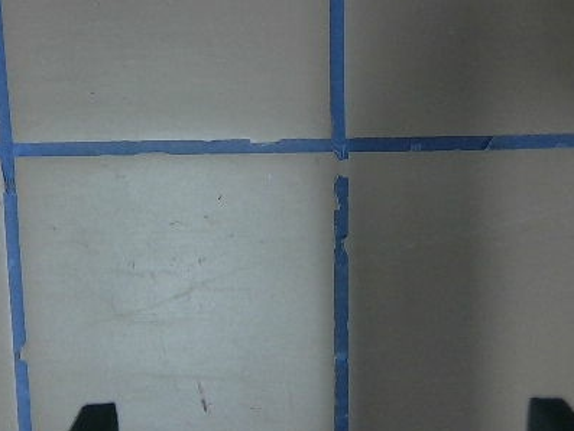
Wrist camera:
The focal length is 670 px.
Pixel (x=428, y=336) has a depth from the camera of 0.492 m.
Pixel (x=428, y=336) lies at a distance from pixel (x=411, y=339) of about 0.013 m.
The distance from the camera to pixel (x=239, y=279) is 0.486 m.
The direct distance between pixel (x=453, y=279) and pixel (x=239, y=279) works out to 0.152 m.
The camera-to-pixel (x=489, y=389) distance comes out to 0.499 m.
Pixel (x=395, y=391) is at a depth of 0.501 m.
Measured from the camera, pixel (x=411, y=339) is 0.493 m away.
